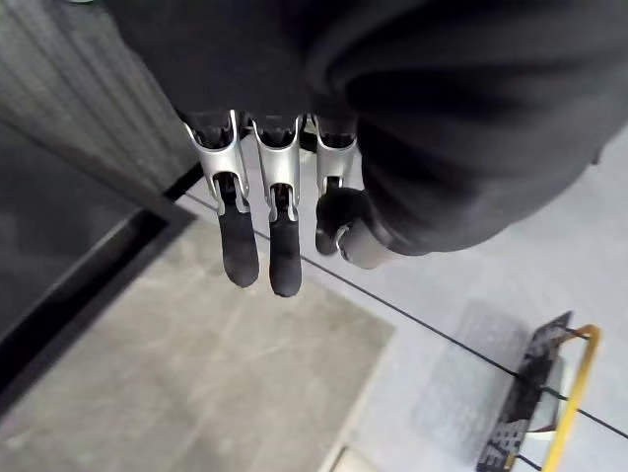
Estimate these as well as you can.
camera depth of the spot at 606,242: 63.4 centimetres.
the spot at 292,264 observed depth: 14.7 centimetres.
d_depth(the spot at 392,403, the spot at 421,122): 45.6 centimetres.
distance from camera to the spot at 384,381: 52.0 centimetres.
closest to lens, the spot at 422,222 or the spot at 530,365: The spot at 422,222.
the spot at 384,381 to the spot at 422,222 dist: 53.8 centimetres.
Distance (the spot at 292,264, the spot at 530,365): 51.8 centimetres.
